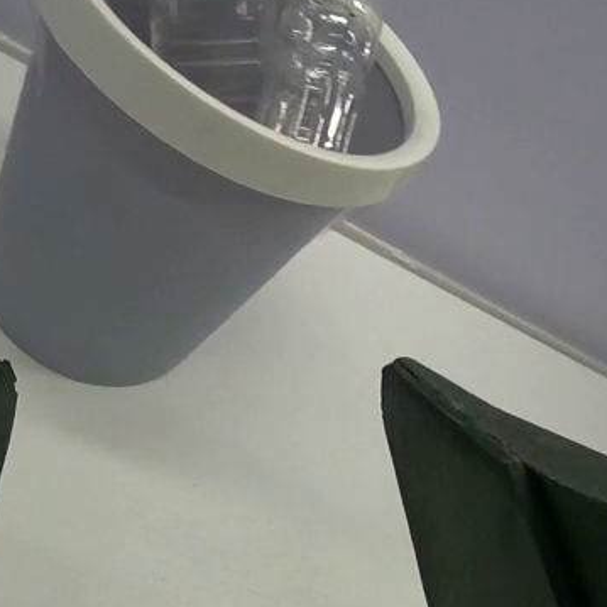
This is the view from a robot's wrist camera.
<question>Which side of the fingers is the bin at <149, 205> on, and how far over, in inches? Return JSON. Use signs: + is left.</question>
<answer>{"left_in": 1.3}</answer>
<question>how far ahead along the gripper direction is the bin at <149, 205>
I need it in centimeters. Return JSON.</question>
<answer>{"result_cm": 17.5}</answer>
